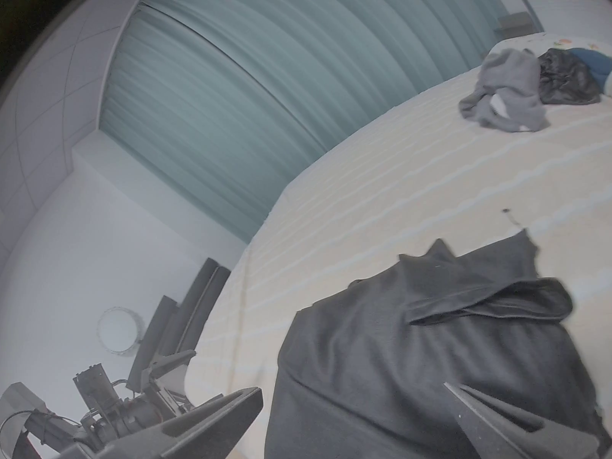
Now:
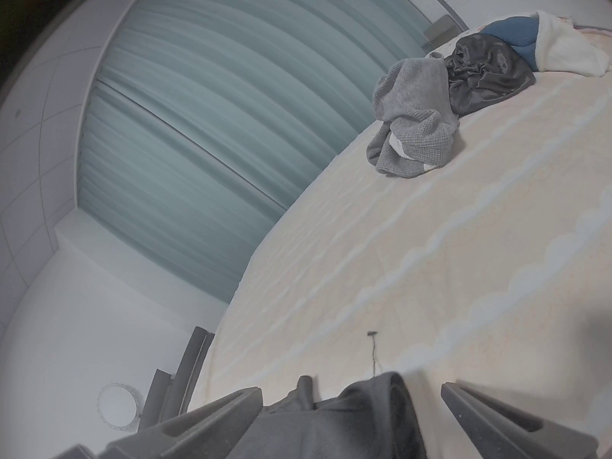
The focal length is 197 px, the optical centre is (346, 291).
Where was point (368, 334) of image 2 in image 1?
[502, 211]
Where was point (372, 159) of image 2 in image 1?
[464, 111]
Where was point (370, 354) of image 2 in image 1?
[509, 221]
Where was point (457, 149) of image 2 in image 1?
[545, 124]
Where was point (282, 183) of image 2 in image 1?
[327, 124]
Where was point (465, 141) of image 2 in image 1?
[549, 121]
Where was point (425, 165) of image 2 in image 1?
[522, 127]
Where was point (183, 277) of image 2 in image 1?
[201, 207]
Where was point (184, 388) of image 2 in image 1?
[188, 317]
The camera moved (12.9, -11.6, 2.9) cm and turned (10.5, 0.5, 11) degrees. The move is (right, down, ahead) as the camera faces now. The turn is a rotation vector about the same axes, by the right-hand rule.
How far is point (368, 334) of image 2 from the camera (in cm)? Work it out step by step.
Match in image 1: (502, 211)
Lens distortion: too large to triangulate
Depth ≈ 15.5 cm
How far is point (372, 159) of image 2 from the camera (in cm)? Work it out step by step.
Match in image 1: (464, 111)
Lens distortion: too large to triangulate
Depth ≈ 33.2 cm
